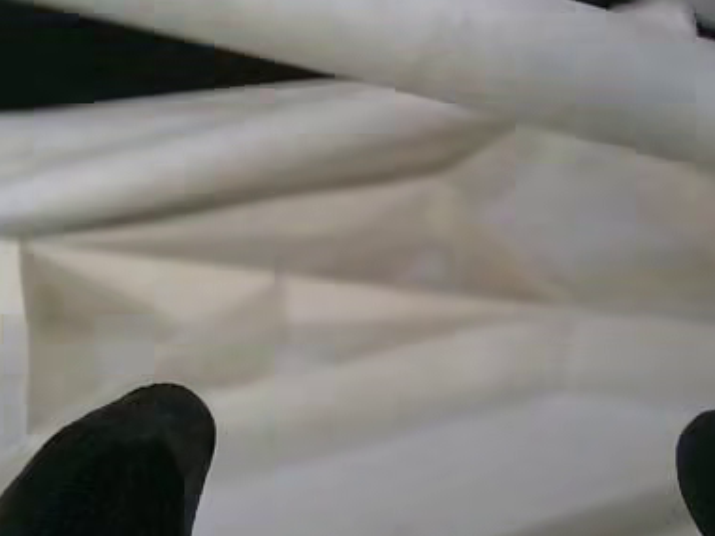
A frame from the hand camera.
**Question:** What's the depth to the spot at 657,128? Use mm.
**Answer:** 193 millimetres

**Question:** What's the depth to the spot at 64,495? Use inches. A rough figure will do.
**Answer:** 3 inches

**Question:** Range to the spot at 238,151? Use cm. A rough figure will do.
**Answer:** 40 centimetres

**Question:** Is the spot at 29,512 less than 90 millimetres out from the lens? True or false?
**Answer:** True

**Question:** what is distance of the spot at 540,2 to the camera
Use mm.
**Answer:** 186 millimetres

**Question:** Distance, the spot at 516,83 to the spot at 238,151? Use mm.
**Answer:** 230 millimetres

